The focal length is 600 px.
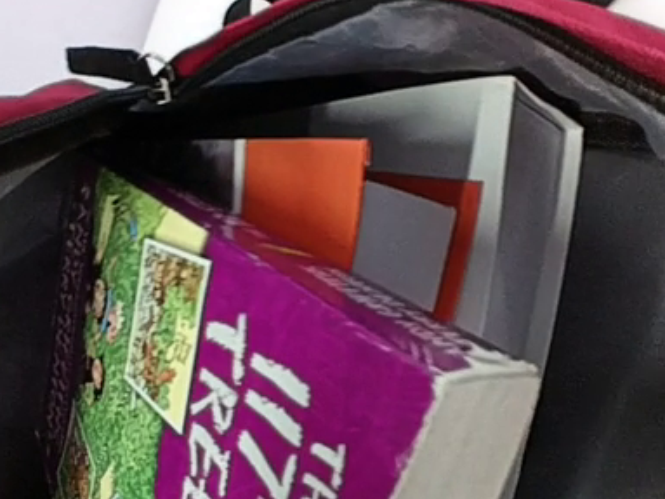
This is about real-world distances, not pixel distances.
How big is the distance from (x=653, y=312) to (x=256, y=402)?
0.115 meters

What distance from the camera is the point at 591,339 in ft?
0.532

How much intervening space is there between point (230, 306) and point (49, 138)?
0.244 feet

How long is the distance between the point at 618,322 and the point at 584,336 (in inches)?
0.46

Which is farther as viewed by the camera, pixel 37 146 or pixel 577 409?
pixel 577 409

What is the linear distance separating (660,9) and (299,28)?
0.435 feet

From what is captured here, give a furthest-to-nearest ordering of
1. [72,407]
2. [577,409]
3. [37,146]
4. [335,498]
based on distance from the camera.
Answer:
[72,407]
[577,409]
[37,146]
[335,498]

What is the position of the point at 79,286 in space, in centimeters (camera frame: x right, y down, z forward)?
(-9.0, 1.2, 20.0)

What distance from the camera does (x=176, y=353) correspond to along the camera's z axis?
12.7cm

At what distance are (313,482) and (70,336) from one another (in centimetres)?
15.4

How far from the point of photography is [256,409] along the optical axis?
3.88 inches

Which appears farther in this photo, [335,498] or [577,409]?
[577,409]

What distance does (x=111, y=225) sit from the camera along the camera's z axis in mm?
176

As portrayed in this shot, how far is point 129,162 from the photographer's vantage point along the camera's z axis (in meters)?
0.200

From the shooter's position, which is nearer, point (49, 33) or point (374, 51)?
point (374, 51)

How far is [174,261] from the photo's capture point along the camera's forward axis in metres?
0.133

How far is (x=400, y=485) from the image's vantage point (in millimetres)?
71

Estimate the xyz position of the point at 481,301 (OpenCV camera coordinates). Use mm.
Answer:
(32, 11, 124)

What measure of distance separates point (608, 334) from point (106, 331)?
14.7cm

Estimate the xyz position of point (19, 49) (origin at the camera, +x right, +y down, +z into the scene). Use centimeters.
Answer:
(-30.0, -20.0, 50.8)

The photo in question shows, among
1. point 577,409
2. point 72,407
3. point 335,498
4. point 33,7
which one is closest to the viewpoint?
point 335,498

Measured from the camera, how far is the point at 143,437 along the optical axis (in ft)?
0.447

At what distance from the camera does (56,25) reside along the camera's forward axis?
0.528 metres
